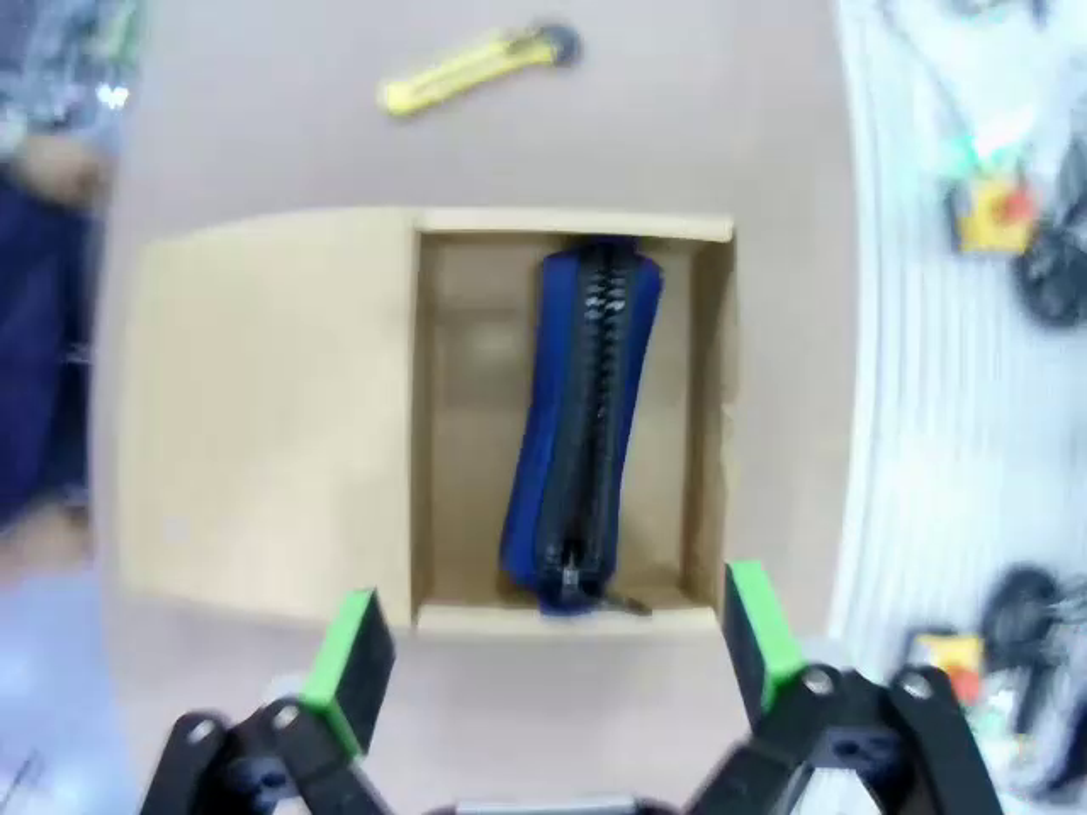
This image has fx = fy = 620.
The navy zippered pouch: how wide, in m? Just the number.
0.056

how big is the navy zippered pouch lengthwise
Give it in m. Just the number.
0.212

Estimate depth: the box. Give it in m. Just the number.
0.329

